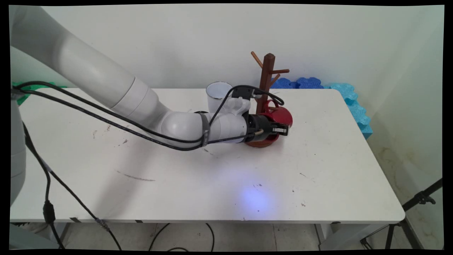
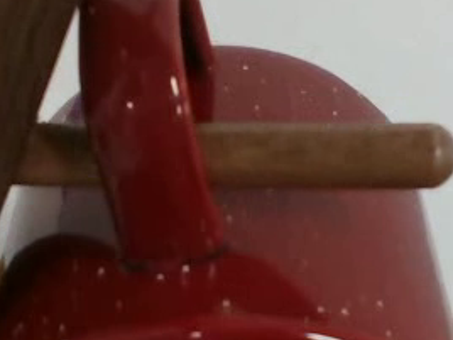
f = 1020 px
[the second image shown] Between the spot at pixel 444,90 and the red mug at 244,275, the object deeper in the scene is the spot at pixel 444,90.
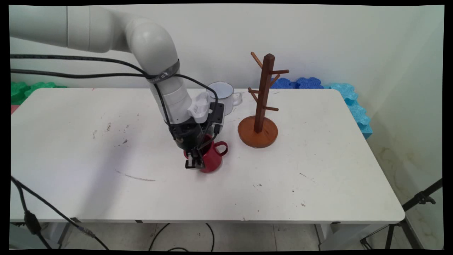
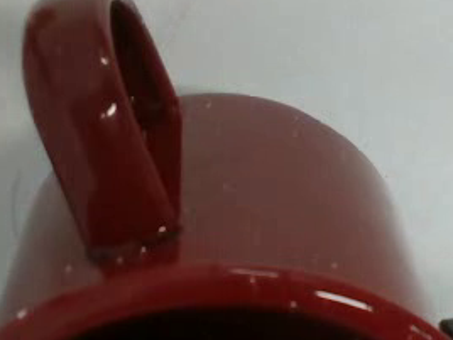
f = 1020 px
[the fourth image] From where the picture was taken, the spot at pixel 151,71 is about 18.2 centimetres away.
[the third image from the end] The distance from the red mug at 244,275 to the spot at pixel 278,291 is 0.5 centimetres.
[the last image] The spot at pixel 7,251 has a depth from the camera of 24.7 centimetres.
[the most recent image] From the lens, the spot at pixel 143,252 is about 13.6 centimetres away.
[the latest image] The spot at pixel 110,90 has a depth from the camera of 13.4 centimetres.
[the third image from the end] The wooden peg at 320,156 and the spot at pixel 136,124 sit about 2.6 centimetres from each other.
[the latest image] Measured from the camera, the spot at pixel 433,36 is 24.6 centimetres away.
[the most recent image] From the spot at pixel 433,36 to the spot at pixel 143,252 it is 13.2 centimetres.
